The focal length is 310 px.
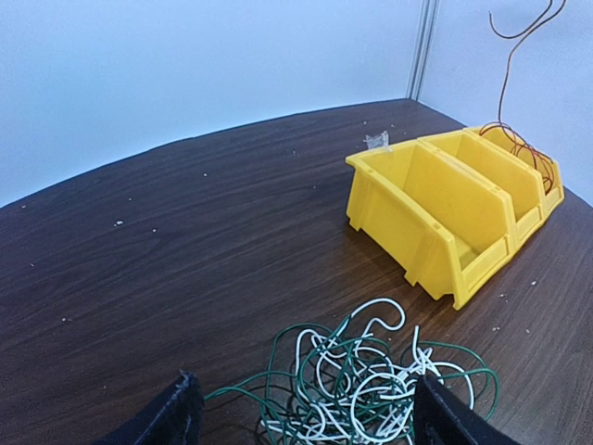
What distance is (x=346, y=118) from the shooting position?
1.996 feet

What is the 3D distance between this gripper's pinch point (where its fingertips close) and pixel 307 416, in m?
0.118

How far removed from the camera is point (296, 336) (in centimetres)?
24.9

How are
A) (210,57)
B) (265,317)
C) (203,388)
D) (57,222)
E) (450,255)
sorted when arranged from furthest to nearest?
(210,57) > (57,222) > (265,317) > (450,255) > (203,388)

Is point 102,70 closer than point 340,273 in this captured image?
No

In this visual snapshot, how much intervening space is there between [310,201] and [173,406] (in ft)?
1.076

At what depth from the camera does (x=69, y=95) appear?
0.359 m

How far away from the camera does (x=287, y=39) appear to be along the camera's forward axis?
520mm

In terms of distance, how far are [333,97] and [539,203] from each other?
1.621 ft

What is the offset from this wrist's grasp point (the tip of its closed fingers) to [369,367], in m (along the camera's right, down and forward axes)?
(0.048, 0.049, 0.123)

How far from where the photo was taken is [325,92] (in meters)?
0.647

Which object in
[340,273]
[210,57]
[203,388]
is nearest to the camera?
[203,388]

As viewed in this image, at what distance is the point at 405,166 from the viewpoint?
37.0 centimetres

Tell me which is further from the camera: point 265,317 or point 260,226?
point 260,226

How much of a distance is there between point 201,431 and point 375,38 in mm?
778

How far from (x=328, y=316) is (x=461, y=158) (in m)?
0.328

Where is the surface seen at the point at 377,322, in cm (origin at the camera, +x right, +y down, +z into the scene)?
(6.5, 7.9, 26.2)

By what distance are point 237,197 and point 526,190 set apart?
1.272 ft

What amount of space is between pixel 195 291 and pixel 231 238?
0.076 meters

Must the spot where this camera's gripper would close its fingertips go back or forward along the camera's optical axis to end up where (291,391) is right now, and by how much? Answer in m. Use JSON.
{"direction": "forward", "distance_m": 0.120}

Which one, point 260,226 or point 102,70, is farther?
point 102,70

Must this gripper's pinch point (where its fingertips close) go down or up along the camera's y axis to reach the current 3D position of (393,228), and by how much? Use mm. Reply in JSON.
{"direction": "up", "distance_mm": 56}

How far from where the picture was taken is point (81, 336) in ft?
0.735

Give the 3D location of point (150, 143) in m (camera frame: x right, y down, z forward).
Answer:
(-0.273, -0.158, 0.496)

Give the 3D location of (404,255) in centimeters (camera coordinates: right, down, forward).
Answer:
(10.0, 2.3, 29.8)

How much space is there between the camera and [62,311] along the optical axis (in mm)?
239

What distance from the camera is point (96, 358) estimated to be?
8.34 inches
